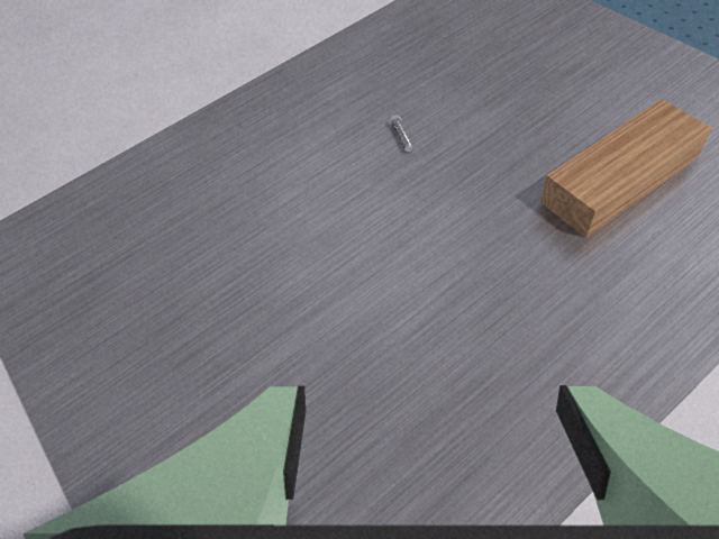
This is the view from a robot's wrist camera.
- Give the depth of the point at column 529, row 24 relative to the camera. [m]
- ~0.460m.
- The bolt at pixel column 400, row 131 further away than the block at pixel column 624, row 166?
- Yes.
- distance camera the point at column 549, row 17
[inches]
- ~18.2in.
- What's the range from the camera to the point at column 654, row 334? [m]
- ~0.301m.
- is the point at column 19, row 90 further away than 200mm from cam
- Yes.
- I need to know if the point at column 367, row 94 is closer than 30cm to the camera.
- No.
